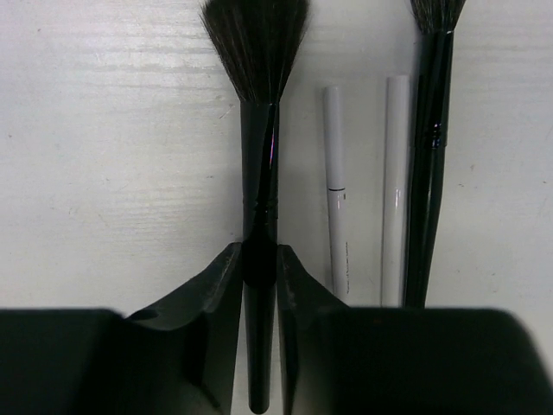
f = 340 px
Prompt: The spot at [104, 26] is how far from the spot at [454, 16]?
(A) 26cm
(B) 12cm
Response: B

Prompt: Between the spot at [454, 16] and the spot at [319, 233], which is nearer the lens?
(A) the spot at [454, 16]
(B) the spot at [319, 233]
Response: A

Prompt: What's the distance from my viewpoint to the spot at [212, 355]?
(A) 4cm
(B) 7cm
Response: B

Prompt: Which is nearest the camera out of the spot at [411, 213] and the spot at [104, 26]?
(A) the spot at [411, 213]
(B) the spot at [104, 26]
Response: B

